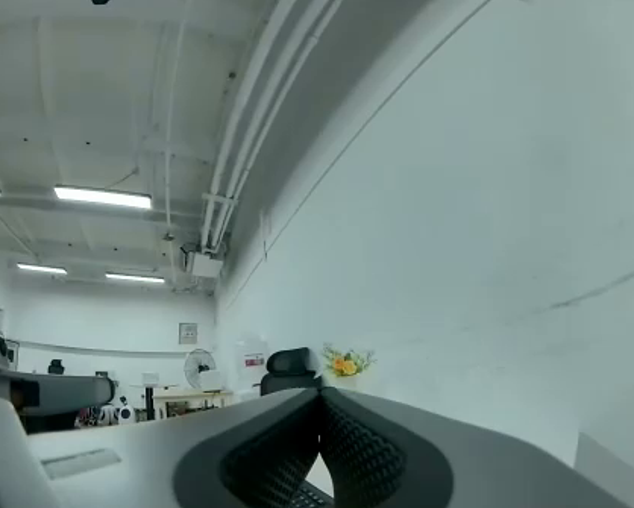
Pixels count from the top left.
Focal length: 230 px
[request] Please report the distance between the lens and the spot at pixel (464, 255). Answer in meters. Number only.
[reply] 0.625
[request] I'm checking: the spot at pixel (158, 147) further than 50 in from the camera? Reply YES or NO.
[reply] YES
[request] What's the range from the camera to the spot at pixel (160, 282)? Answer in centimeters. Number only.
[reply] 481.3
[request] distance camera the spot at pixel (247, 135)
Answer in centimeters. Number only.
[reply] 173.4
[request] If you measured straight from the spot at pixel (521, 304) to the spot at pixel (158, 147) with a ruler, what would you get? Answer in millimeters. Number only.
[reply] 3572
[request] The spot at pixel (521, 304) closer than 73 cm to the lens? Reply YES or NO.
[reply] YES
